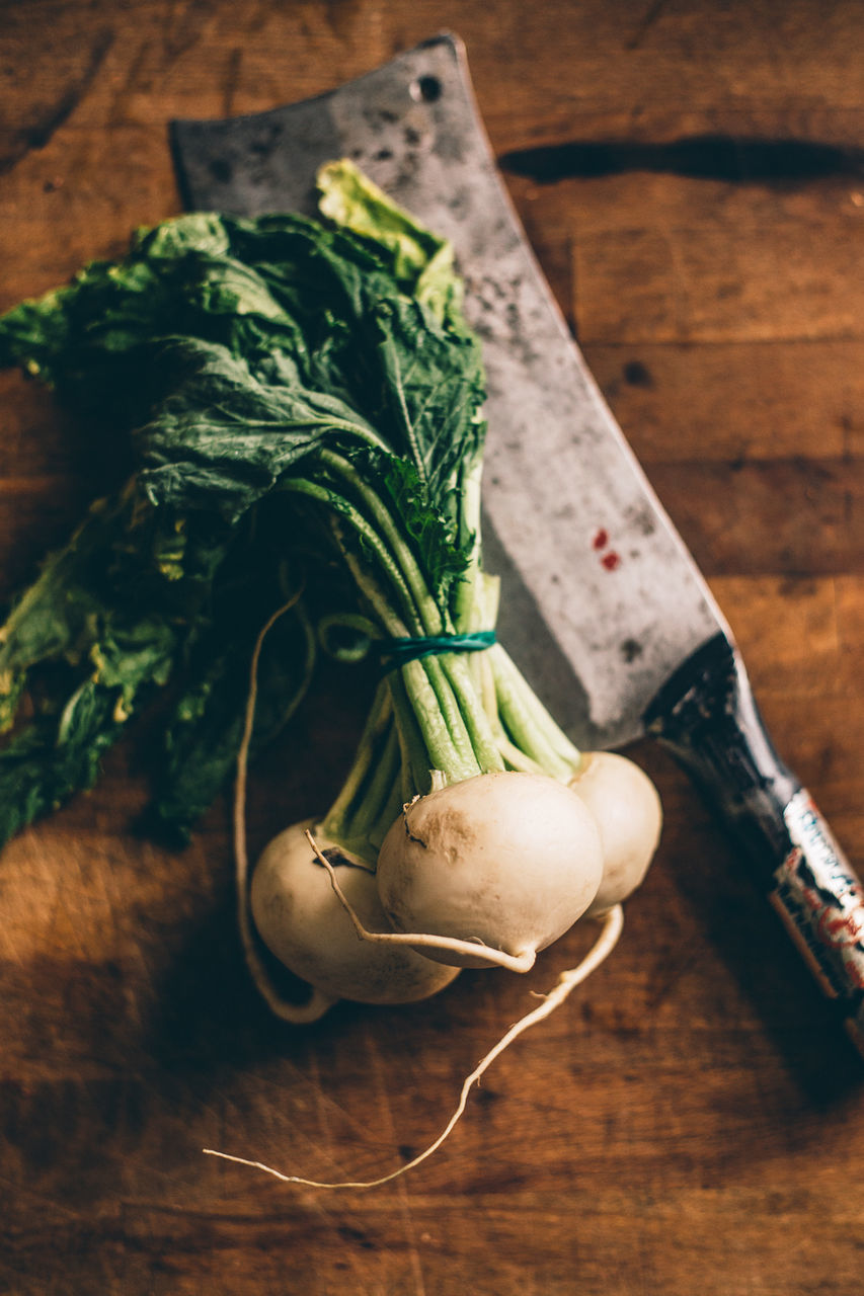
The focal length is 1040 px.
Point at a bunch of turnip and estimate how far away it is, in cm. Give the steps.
Position in the image: (442, 762)
Edges: (364, 179), (488, 1058)
Span in the image = √((488 - 364)² + (1058 - 179)²) = 888 px
Physical span ≈ 24.8 cm
Depth = focal length × physical span / span in the image = 1040 × 24.8 / 888 = 29.0 cm
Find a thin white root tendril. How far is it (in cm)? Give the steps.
Position in the image: (241, 859)
Edges: (272, 614), (281, 1018)
Span in the image = √((281 - 272)² + (1018 - 614)²) = 404 px
Physical span ≈ 12.6 cm
Depth = focal length × physical span / span in the image = 1040 × 12.6 / 404 = 32.4 cm
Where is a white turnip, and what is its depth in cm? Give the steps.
Position in the image: (490, 867)
Edges: (379, 893), (600, 841)
Span in the image = √((600 - 379)² + (893 - 841)²) = 227 px
Physical span ≈ 5.6 cm
Depth = focal length × physical span / span in the image = 1040 × 5.6 / 227 = 25.7 cm
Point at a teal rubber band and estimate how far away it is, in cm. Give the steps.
Position in the image: (429, 647)
Edges: (378, 655), (494, 637)
Span in the image = √((494 - 378)² + (655 - 637)²) = 117 px
Physical span ≈ 3.3 cm
Depth = focal length × physical span / span in the image = 1040 × 3.3 / 117 = 29.3 cm
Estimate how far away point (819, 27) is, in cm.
36.7
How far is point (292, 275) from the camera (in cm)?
31.6
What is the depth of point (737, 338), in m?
0.363
